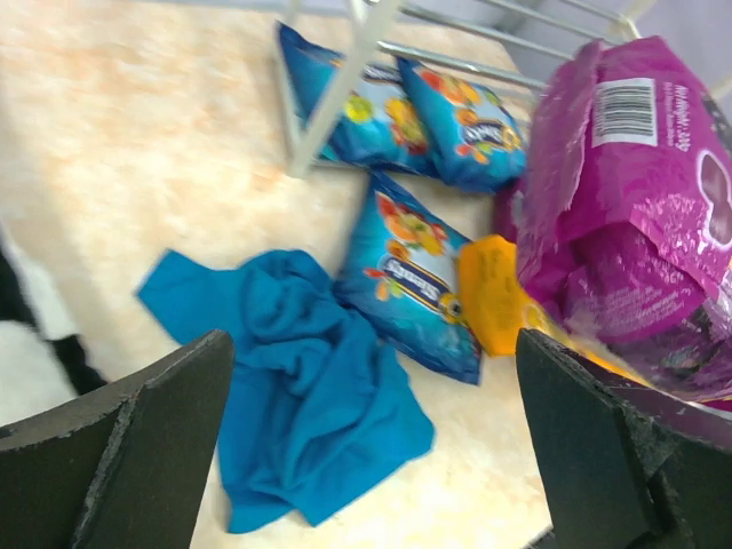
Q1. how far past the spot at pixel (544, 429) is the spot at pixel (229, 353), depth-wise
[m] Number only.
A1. 0.023

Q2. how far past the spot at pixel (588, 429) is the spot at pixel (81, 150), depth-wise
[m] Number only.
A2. 0.360

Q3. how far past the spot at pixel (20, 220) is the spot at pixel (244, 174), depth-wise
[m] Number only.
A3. 0.114

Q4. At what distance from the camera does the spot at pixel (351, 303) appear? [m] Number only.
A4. 0.470

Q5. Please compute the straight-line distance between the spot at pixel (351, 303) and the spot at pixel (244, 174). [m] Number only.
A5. 0.184

